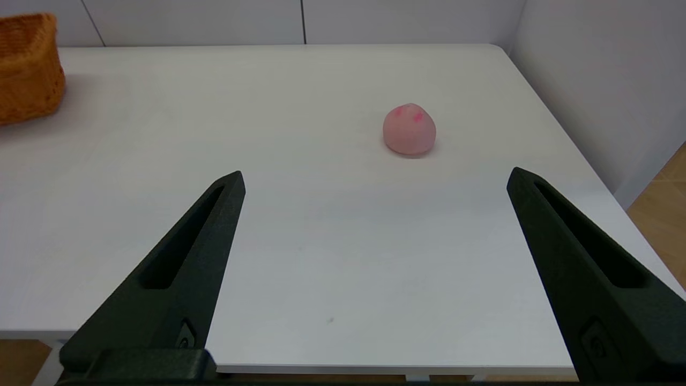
Compute the norm of the vector from the peach @ <408, 129> to the basket @ <27, 65>. [centimetres]
Answer: 46.3 centimeters
Find the distance between the surface at <321, 119> and the surface at <162, 56>. [centimetres]
Answer: 36.9 centimeters
How much distance lies between the surface at <272, 229> and the surface at <164, 187>, point to point in centimetres?
Answer: 13.7 centimeters
Which is at less depth: the surface at <162, 56> or the basket @ <27, 65>?
Answer: the basket @ <27, 65>
